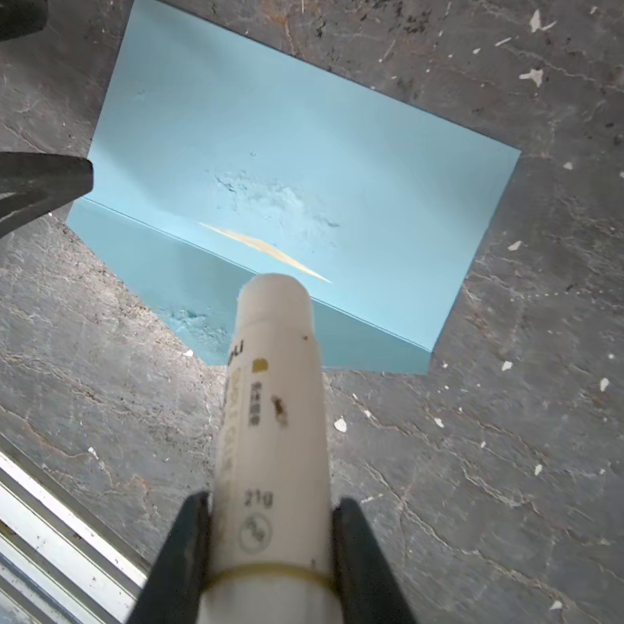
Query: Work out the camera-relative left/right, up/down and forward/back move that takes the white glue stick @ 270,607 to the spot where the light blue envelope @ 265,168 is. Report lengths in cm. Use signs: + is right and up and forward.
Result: (-0.5, 9.7, 18.1)
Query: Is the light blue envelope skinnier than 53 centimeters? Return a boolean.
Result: True
